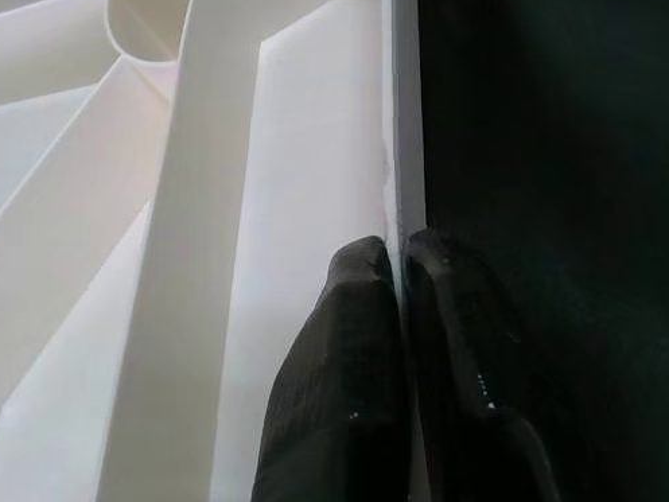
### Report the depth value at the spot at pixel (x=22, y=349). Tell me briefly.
Approximately 15.1 cm.

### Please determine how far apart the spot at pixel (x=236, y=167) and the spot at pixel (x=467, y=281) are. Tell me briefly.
Looks like 9.3 cm.

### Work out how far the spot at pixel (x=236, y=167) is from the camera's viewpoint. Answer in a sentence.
It's 15.1 cm away.

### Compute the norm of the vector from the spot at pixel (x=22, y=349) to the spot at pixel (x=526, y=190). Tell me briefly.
13.6 cm

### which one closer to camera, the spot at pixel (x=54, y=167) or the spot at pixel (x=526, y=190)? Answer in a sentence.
The spot at pixel (x=526, y=190) is closer to the camera.

